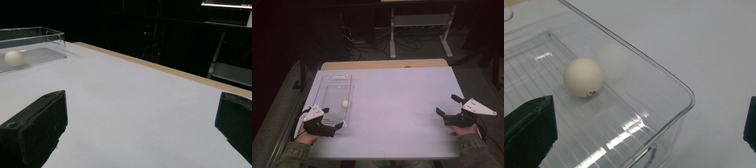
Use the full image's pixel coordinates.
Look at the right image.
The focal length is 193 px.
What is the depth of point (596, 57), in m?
0.260
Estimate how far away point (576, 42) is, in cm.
28.0
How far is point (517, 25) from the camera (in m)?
0.310
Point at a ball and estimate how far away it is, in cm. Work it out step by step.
Location: (583, 77)
Opposite edges: (569, 62), (598, 91)
Size in pixels = sqrt((598 - 569)^2 + (91 - 62)^2) = 41 px
Actual size ≈ 4.2 cm
Distance from the camera = focal length * actual size / size in pixels = 193 * 4.2 / 41 = 19.8 cm
